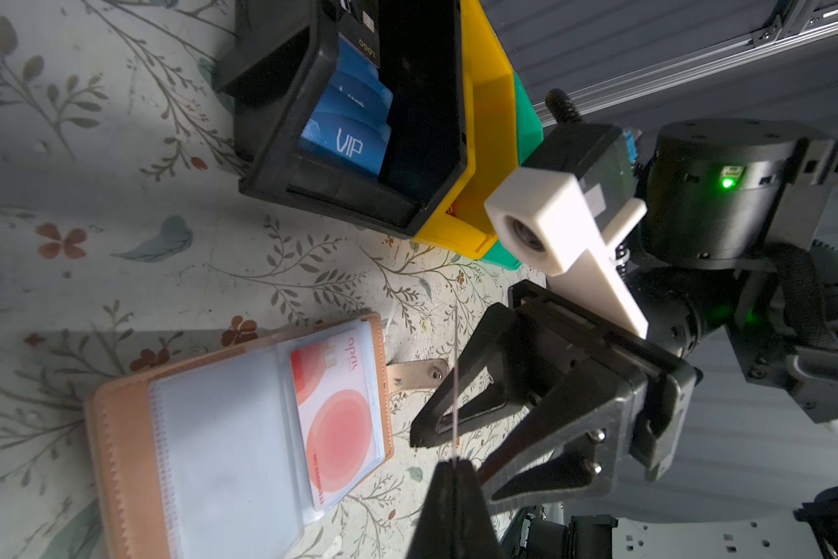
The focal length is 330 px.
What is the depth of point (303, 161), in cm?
14.7
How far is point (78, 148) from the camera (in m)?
0.117
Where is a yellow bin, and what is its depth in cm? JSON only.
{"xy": [463, 234], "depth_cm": 29.1}
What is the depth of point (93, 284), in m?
0.118
